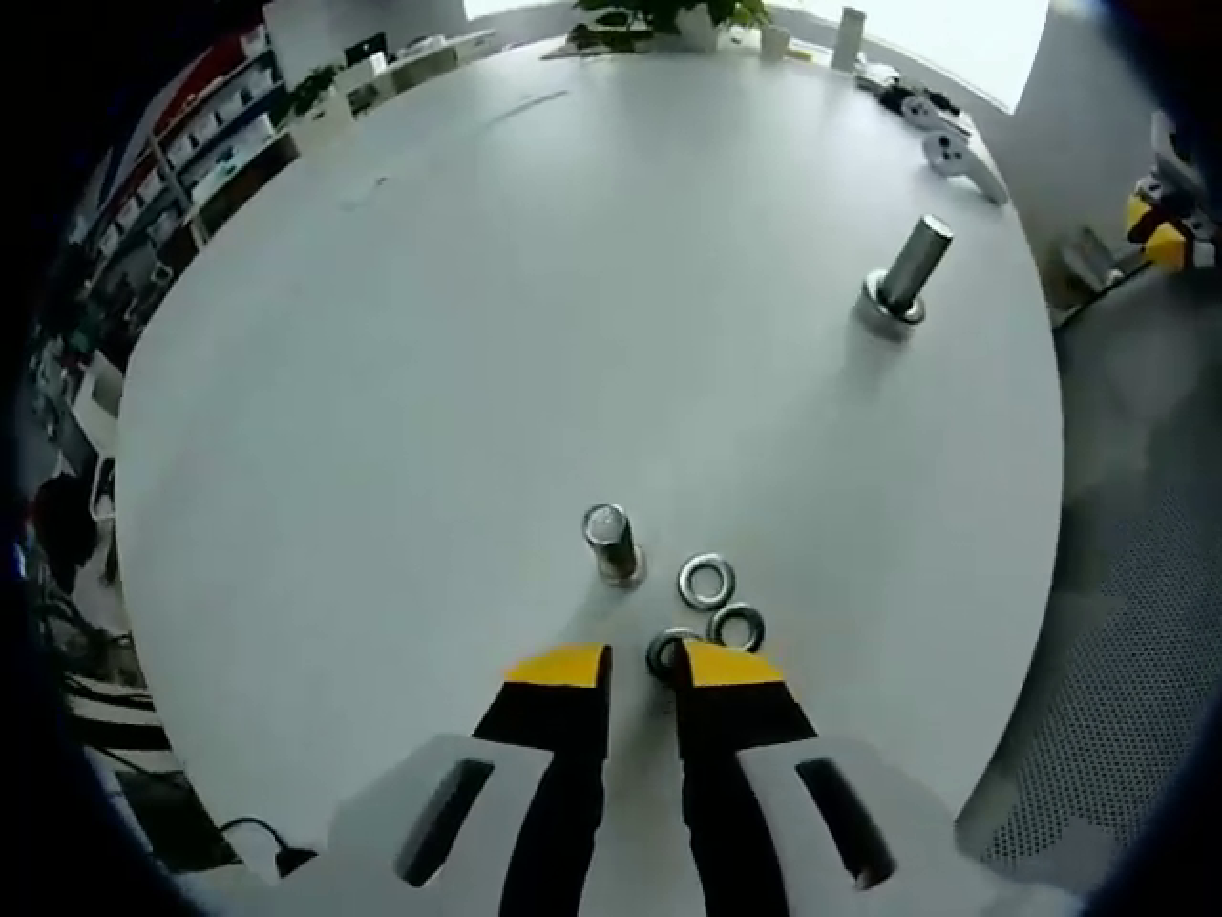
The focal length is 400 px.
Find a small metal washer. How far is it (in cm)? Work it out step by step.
Pixel: (707, 562)
Edges: (678, 582), (734, 582)
Span in the image = 734 − 678 = 56 px
True span ≈ 1.9 cm
Distance from the camera = focal length × true span ÷ span in the image = 400 × 1.9 ÷ 56 = 13.6 cm
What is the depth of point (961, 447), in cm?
15.2
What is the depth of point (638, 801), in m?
0.10
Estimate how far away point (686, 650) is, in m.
0.10
